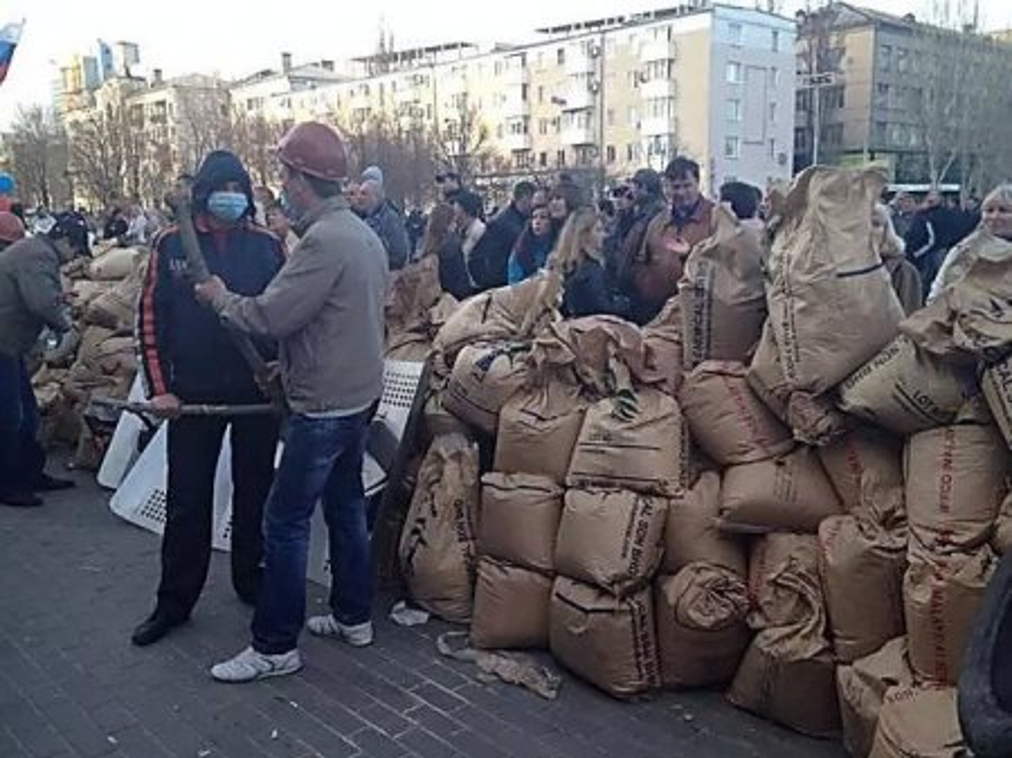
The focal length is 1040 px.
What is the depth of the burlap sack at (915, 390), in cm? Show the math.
Opposite edges: (862, 366), (954, 420)
Physical span ≈ 30.6 cm
Apparent span = √((954 − 862)² + (420 − 366)²) = 107 px
Depth = focal length × physical span ÷ apparent span = 1040 × 30.6 ÷ 107 = 297.4 cm
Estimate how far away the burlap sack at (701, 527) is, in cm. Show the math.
Opposite edges: (711, 470), (711, 564)
Physical span ≈ 31.1 cm
Apparent span = 564 − 470 = 94 px
Depth = focal length × physical span ÷ apparent span = 1040 × 31.1 ÷ 94 = 344.1 cm
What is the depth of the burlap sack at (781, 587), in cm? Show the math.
Opposite edges: (788, 532), (788, 625)
Physical span ≈ 29.4 cm
Apparent span = 625 − 532 = 93 px
Depth = focal length × physical span ÷ apparent span = 1040 × 29.4 ÷ 93 = 328.8 cm
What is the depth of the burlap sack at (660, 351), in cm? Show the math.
Opposite edges: (669, 299), (673, 394)
Physical span ≈ 35.9 cm
Apparent span = √((673 − 669)² + (394 − 299)²) = 95 px
Depth = focal length × physical span ÷ apparent span = 1040 × 35.9 ÷ 95 = 393.0 cm
